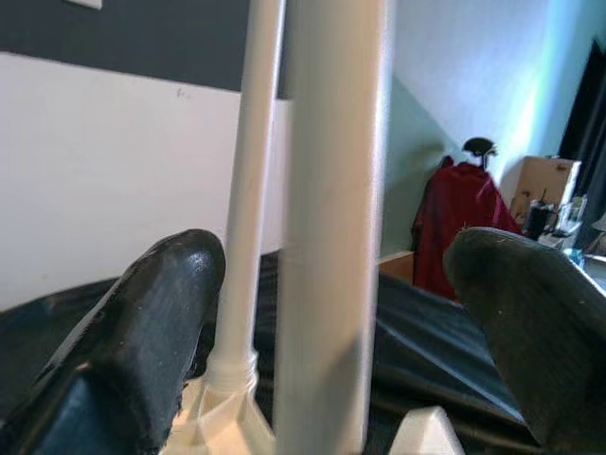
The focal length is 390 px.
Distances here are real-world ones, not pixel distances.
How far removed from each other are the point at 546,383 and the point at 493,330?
0.016 metres

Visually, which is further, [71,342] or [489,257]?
[489,257]

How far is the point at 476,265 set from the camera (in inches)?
3.52

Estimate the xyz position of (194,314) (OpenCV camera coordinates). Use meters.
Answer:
(-0.024, 0.019, 0.082)

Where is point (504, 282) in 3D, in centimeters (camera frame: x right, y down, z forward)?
(4.1, 1.1, 8.0)

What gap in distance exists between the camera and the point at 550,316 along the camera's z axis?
0.221 ft

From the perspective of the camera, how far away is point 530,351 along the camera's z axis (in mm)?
72

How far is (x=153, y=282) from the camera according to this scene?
6.8 centimetres

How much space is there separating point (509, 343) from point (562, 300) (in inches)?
0.68

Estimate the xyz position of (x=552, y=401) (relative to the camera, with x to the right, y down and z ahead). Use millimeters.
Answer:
(43, 31, 68)

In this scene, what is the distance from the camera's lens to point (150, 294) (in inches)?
2.58

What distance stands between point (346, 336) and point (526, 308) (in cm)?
4.1

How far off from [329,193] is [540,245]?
5.0cm

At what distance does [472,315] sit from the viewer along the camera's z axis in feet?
0.301

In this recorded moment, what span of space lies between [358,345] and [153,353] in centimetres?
5.1

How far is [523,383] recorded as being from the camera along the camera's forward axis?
74 mm

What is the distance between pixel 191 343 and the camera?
8.2 centimetres

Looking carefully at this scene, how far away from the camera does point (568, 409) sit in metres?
0.065

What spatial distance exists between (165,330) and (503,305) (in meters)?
0.067
